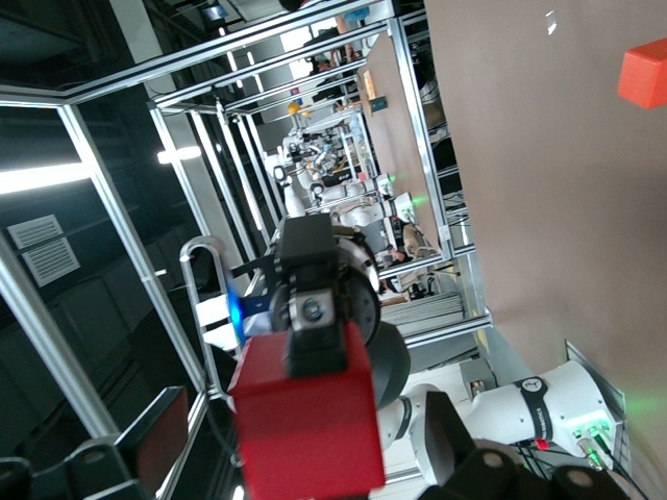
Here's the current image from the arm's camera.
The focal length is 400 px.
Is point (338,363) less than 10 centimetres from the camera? no
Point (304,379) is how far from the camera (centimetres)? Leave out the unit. 18.7
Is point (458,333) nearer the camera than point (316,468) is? no
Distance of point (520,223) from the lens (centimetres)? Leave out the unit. 100.1
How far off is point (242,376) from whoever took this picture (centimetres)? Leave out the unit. 19.7
